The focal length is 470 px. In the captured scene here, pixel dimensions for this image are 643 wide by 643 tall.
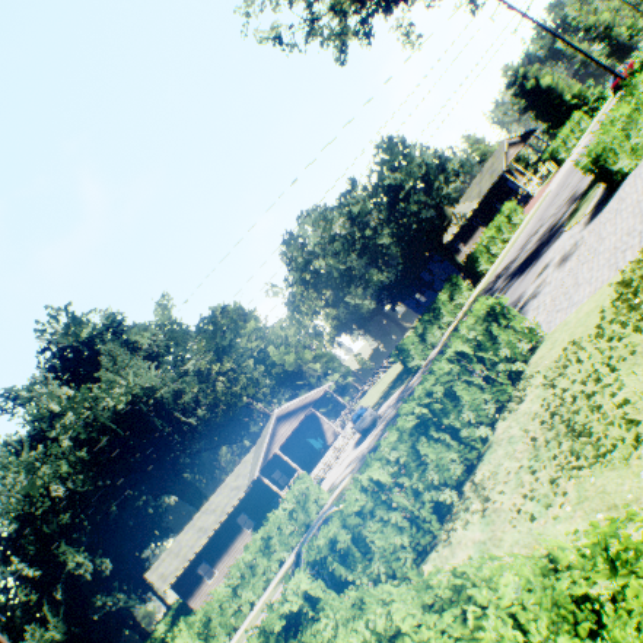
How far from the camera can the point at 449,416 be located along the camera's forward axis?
11260 millimetres

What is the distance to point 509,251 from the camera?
36.4 metres

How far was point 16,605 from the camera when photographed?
57165 millimetres

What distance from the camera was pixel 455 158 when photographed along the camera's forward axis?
40228mm

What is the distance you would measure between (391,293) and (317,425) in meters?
14.3

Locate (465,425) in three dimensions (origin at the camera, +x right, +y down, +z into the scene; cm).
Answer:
(343, 255, 1130)

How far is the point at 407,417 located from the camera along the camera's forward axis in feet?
36.1

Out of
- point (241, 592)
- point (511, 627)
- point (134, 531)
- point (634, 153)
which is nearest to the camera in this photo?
point (511, 627)

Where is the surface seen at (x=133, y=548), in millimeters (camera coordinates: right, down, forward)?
(-22095, 26687, 50478)

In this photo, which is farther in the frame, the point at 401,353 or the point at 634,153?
the point at 401,353

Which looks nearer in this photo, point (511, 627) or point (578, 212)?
point (511, 627)

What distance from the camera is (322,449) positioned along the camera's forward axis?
4728cm

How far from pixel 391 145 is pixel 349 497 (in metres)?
32.0

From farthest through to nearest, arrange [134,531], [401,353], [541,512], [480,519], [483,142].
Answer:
[483,142], [134,531], [401,353], [480,519], [541,512]

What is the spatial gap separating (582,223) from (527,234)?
15943mm

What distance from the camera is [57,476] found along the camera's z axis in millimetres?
48577

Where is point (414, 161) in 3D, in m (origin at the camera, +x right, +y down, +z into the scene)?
(7.50, -12.96, 41.08)

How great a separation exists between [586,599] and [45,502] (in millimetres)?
53211

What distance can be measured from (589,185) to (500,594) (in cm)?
2724

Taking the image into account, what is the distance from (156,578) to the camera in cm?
3563

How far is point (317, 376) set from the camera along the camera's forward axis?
2731 inches

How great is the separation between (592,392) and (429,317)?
28407 millimetres

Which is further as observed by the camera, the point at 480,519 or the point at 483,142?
the point at 483,142
